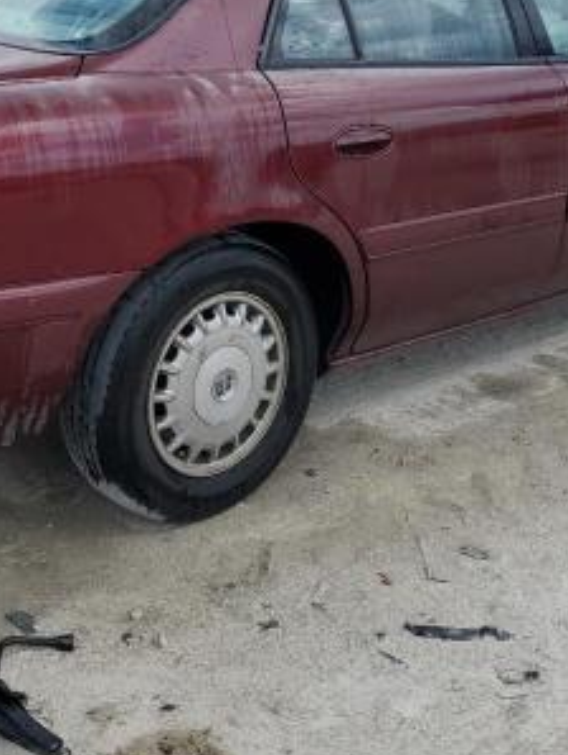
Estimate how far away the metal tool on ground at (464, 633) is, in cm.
297.2
